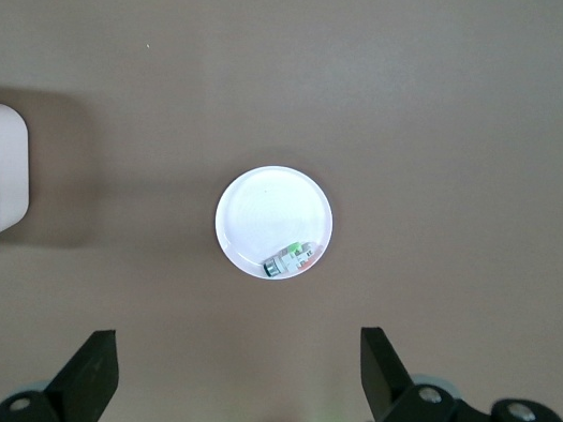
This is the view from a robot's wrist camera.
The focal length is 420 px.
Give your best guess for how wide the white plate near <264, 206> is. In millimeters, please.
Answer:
183
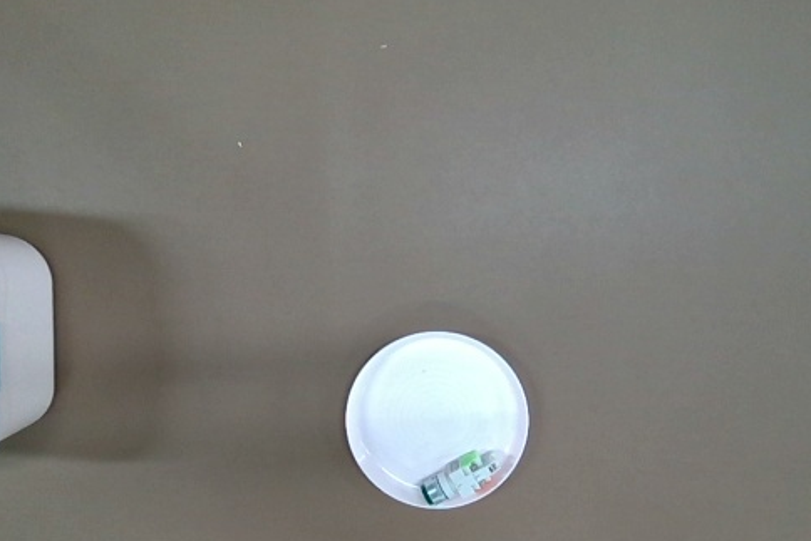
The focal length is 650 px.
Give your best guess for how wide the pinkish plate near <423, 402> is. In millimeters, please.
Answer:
186
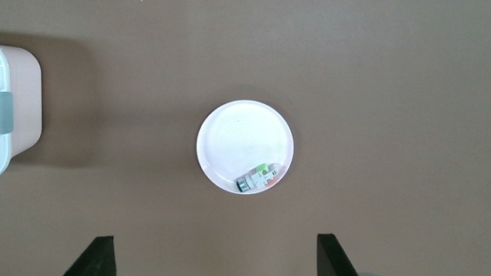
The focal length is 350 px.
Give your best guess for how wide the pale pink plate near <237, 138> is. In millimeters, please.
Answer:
186
